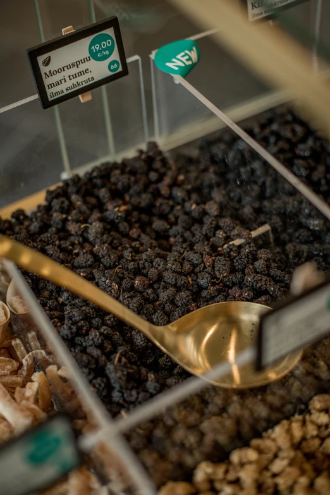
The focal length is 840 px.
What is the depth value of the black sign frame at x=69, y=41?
720 mm.
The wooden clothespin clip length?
My estimate is 71 mm.
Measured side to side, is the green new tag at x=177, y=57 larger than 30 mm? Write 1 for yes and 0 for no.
1
